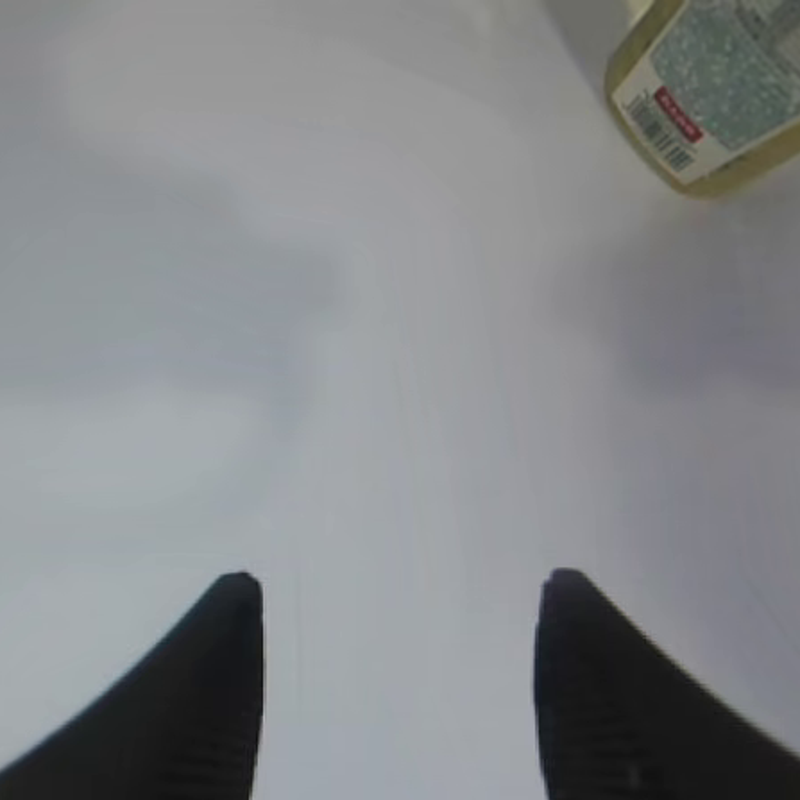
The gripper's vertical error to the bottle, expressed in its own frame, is 66 mm up.
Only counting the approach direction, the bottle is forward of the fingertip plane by 127 mm.
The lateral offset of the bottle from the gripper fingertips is 79 mm to the right.
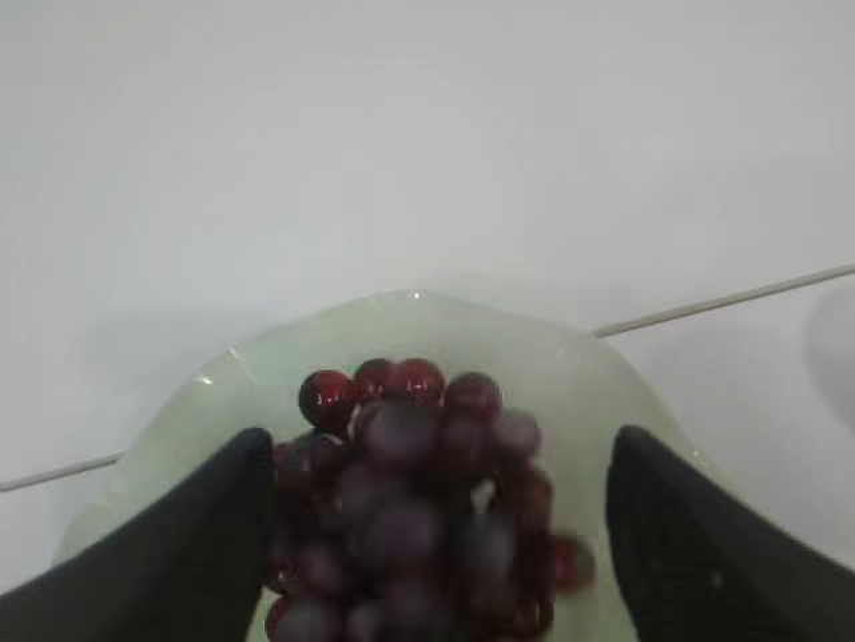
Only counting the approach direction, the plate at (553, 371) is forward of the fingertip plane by 138 mm.
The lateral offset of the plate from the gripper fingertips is 48 mm to the right.
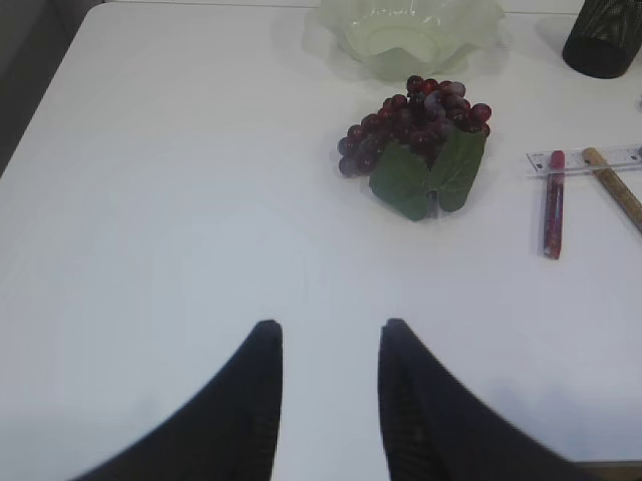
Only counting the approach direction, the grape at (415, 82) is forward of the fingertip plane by 418 mm.
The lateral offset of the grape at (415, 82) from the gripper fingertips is 91 mm to the right.
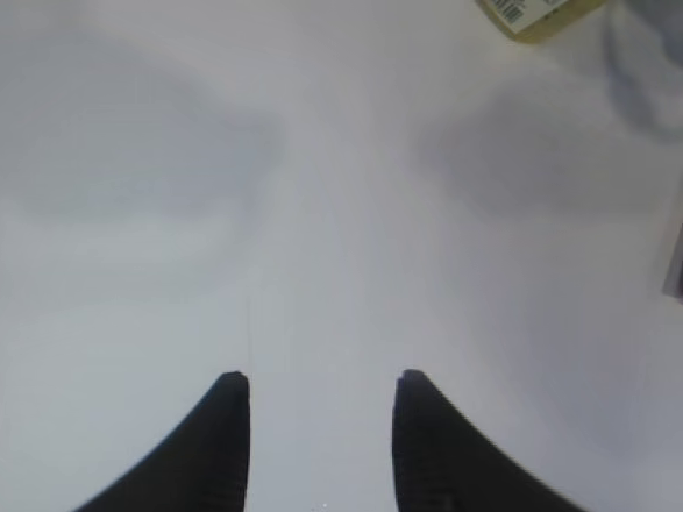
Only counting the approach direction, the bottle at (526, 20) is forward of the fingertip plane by 155 mm.
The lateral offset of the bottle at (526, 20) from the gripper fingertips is 85 mm to the right.
